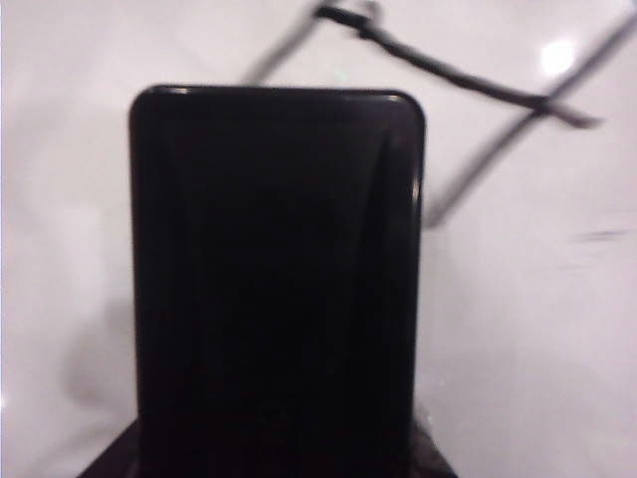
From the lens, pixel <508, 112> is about 142 millimeters away.
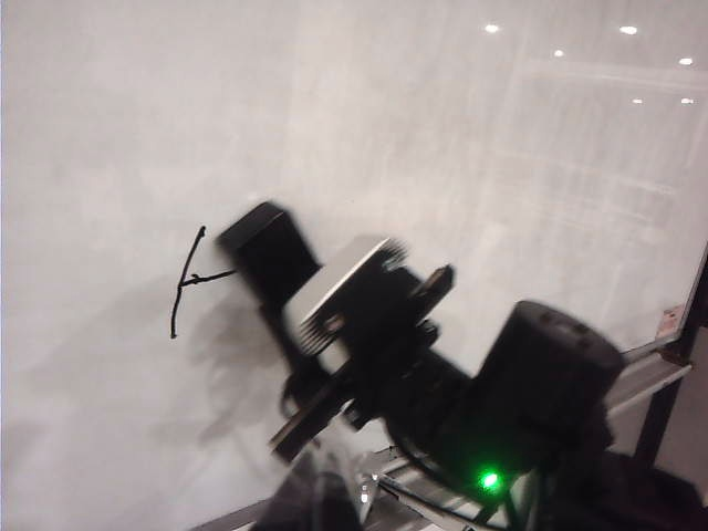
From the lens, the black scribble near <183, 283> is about 342 millimeters away.
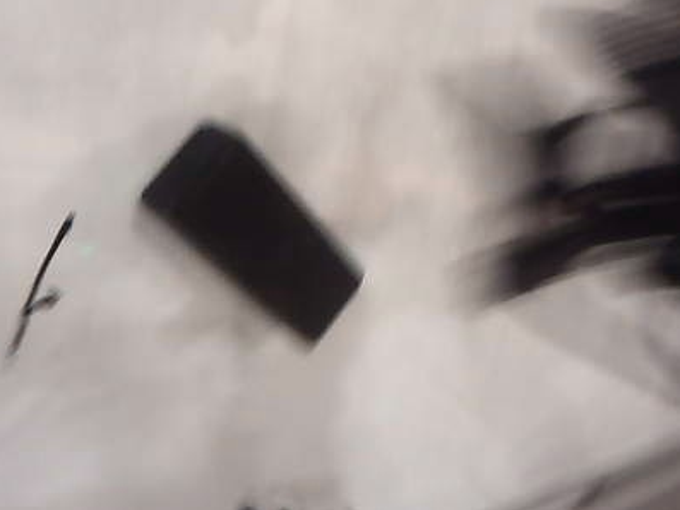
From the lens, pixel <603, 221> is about 268 millimeters away.
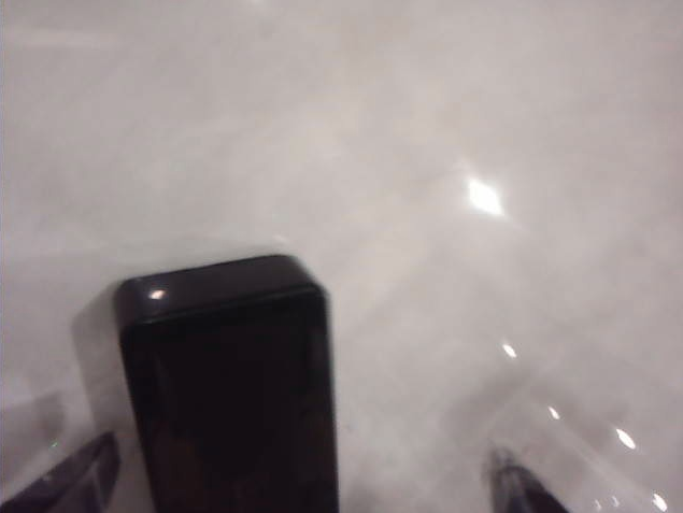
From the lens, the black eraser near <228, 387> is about 125 millimeters away.
